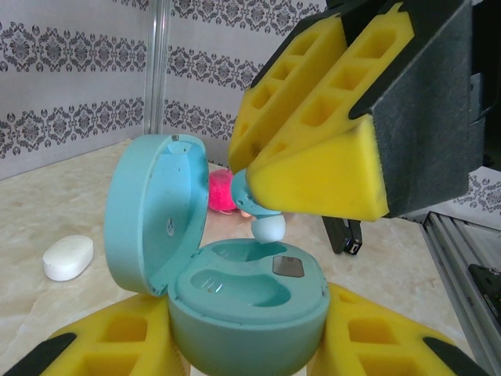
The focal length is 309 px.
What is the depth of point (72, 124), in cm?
60.8
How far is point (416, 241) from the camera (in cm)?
56.4
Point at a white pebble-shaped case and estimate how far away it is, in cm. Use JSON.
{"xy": [67, 257], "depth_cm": 33.2}
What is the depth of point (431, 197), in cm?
9.1
